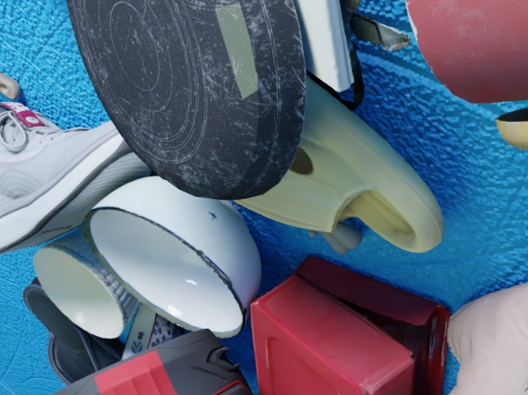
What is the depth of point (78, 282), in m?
0.785
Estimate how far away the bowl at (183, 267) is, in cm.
66.5
